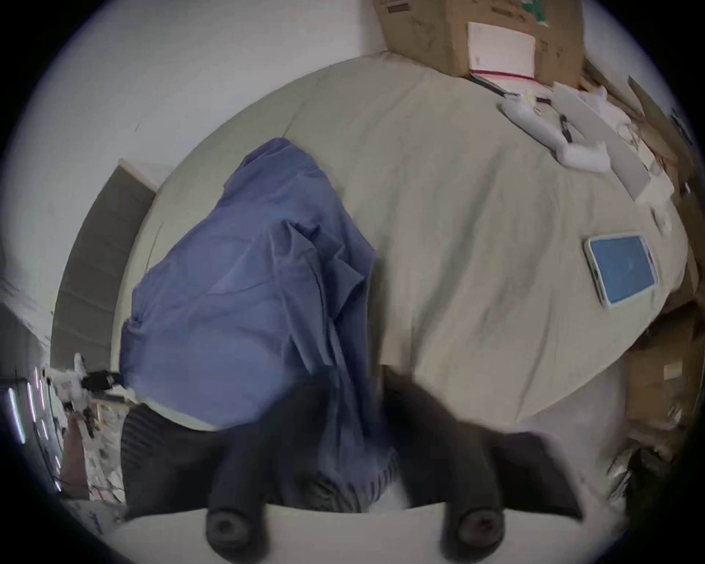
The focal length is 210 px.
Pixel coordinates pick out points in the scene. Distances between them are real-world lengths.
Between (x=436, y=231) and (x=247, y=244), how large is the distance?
8.49 inches

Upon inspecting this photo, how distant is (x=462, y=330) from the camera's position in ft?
0.464

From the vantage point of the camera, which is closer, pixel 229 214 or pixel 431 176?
pixel 431 176

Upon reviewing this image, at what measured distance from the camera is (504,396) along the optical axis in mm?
113

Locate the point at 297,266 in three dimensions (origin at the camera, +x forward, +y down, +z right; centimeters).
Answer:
(19.0, -1.5, -5.2)

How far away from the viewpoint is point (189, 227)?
0.345 metres

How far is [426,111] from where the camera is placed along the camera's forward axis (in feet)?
0.807

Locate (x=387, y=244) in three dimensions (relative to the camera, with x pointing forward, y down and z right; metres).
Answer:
(0.187, -0.034, 0.032)

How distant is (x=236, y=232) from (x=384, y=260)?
205mm

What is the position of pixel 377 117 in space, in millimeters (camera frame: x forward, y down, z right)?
(269, -267, 41)

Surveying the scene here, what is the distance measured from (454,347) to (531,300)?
0.078 m

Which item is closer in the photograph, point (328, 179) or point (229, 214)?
point (328, 179)

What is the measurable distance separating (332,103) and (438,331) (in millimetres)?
475

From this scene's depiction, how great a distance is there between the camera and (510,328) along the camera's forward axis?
0.128 metres

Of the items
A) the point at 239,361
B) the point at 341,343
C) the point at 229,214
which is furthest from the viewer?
the point at 229,214

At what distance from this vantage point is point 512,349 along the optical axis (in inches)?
4.83

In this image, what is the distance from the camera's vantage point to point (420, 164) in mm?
209

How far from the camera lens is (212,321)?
22.1 cm

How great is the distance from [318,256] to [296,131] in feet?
1.024

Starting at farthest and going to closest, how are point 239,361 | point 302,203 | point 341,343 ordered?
point 302,203 > point 239,361 > point 341,343

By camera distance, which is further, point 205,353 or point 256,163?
point 256,163

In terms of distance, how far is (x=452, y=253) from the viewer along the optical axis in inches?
6.46

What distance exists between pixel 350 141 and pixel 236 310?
27.3 cm
